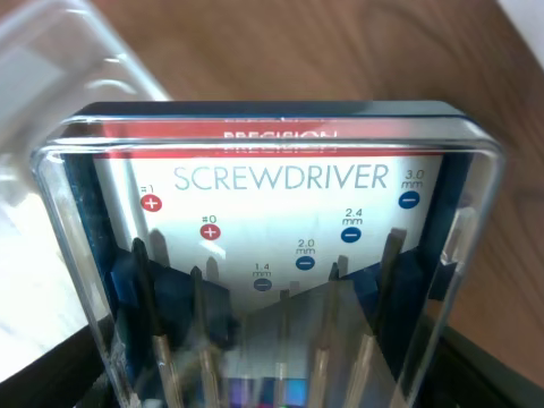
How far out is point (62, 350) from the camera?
0.069m

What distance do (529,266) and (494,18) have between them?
252 mm

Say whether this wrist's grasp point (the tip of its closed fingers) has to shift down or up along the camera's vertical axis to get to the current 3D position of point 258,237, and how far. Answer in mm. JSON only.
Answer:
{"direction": "up", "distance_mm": 29}

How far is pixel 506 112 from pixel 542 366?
0.275 m

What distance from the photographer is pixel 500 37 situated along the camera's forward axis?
35.9cm

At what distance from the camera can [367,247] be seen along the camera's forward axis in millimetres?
66

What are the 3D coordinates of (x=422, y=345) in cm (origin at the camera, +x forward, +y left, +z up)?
(7.5, -3.0, -2.9)

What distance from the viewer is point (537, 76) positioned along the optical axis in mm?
368

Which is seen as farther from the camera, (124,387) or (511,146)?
(511,146)

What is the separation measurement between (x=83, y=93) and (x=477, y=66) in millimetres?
368

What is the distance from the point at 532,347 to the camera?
399 millimetres

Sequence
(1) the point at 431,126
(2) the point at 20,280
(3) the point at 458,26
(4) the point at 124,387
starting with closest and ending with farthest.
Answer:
(1) the point at 431,126 < (4) the point at 124,387 < (2) the point at 20,280 < (3) the point at 458,26

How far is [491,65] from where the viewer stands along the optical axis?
360 mm

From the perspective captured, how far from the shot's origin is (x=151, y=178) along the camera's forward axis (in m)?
0.058

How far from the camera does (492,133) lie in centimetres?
36.8

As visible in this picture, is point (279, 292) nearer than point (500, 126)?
Yes

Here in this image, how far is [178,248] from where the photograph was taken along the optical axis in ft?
0.212

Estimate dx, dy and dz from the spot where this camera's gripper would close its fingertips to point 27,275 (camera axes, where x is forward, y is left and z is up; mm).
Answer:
(228, 218, -31)

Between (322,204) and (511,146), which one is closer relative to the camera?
(322,204)

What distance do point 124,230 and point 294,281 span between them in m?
0.032

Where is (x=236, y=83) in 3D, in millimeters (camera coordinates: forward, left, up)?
(331, 32, 109)

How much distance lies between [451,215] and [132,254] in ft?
0.180

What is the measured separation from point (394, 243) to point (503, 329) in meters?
0.415

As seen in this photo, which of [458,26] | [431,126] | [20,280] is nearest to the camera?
[431,126]

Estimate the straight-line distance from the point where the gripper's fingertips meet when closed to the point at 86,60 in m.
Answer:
0.276

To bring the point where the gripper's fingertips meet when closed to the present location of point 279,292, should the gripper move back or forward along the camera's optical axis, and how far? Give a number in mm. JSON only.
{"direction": "back", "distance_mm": 25}

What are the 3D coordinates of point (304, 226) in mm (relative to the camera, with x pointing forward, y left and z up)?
(63, -5, -4)
